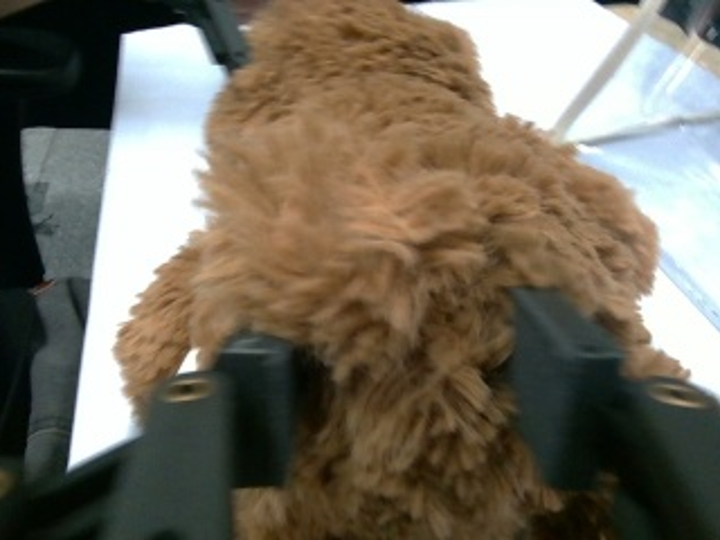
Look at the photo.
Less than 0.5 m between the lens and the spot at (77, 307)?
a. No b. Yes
b.
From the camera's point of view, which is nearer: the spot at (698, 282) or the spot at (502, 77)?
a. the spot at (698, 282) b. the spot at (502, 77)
a.
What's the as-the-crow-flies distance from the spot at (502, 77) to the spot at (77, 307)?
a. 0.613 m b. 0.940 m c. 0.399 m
c.
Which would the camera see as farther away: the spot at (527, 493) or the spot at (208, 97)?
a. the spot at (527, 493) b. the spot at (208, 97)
b.
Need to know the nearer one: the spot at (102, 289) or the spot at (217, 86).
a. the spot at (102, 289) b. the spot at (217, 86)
a.
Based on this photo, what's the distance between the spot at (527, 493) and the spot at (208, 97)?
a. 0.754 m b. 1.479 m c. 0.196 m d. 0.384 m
d.
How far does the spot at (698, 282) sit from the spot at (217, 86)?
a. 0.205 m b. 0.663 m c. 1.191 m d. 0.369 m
d.
